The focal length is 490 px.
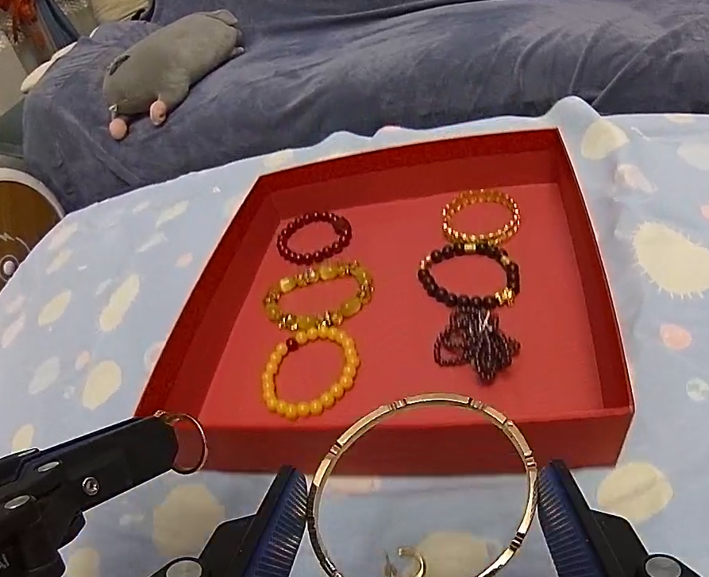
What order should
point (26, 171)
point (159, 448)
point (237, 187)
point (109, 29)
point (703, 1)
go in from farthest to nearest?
point (109, 29) > point (26, 171) > point (703, 1) > point (237, 187) > point (159, 448)

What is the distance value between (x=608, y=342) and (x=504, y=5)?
40.04 inches

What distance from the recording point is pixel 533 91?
786 mm

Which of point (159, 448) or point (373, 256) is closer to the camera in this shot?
point (159, 448)

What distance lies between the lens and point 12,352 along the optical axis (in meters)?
0.45

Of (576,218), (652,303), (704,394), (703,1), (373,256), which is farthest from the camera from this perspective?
(703,1)

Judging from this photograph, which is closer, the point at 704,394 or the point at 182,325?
the point at 704,394

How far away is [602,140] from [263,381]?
0.32 metres

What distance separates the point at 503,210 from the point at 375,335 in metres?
0.14

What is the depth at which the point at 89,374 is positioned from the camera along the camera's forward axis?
0.37 metres

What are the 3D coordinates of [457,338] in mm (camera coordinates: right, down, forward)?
(58, 28, 272)

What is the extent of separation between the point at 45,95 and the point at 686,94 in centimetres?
150.4

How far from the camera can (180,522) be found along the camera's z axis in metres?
0.24

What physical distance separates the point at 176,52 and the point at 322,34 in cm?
38.0

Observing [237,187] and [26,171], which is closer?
[237,187]

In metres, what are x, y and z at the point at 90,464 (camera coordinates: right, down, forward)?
(-0.076, 0.046, 0.119)

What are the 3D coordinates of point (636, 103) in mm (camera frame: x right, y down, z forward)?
(483, -348, 731)

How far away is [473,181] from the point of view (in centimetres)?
36.9

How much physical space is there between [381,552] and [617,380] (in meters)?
0.13

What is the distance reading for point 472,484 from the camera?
0.678ft

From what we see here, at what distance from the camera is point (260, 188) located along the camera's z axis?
1.311ft

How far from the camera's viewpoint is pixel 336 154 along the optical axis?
484 mm

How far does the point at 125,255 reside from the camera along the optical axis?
495 millimetres
